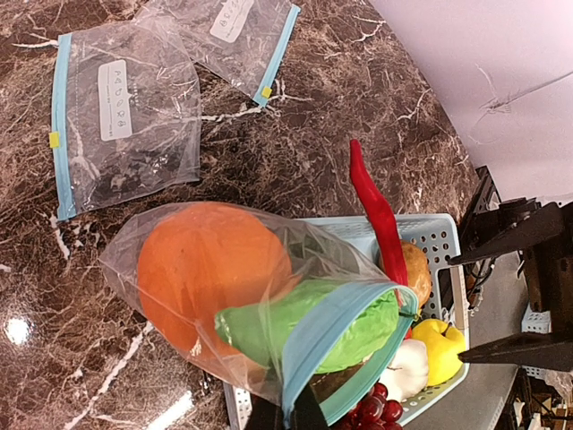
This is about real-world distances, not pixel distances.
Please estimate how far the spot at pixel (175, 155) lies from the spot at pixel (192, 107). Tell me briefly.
About 57 millimetres, straight-line.
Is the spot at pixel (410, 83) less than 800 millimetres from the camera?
yes
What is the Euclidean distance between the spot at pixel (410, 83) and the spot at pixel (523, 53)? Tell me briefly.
Approximately 276 millimetres.
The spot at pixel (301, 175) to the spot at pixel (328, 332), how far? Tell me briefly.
About 272 millimetres, straight-line.
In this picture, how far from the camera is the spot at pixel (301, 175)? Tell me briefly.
340 millimetres from the camera.
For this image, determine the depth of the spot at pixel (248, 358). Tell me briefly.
Maybe 92 millimetres.
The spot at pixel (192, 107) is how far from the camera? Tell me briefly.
I'd say 289 millimetres.
